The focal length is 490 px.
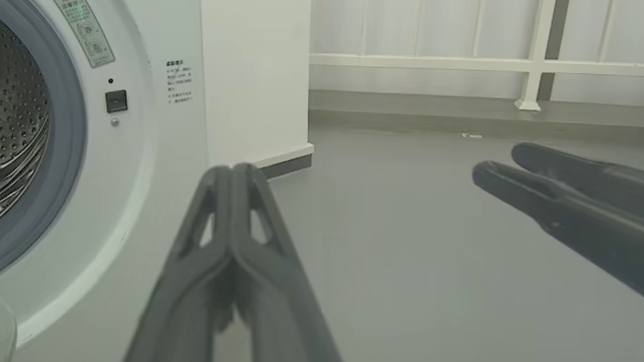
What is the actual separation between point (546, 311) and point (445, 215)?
1.169 ft

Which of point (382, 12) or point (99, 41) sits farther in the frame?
point (382, 12)

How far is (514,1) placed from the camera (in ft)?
5.83

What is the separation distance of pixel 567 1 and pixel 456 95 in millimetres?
485

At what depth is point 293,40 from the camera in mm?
1323

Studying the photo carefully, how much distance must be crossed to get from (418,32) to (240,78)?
35.07 inches

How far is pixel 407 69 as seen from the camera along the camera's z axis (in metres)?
1.96

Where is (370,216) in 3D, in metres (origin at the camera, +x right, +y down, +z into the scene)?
(0.115, 0.085, 1.258)

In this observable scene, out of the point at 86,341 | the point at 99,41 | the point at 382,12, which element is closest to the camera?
the point at 99,41

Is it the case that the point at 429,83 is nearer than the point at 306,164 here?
No

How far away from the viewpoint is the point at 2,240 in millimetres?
461

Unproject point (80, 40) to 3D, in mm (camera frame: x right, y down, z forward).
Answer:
(-233, -136, 442)

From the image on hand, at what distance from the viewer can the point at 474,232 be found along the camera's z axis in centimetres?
121.9

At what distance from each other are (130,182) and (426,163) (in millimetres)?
1160

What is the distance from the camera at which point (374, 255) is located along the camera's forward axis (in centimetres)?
110.6

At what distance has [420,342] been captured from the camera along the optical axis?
88.6 centimetres

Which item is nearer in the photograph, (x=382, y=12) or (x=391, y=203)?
(x=391, y=203)

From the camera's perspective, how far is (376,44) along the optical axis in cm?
192.8

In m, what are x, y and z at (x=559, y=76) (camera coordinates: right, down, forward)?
(0.843, -0.378, 1.860)

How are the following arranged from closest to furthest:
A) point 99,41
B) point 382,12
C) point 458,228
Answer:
1. point 99,41
2. point 458,228
3. point 382,12

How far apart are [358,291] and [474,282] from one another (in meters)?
0.24

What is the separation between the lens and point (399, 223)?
1.24 meters

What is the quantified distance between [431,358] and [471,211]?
53.8 centimetres
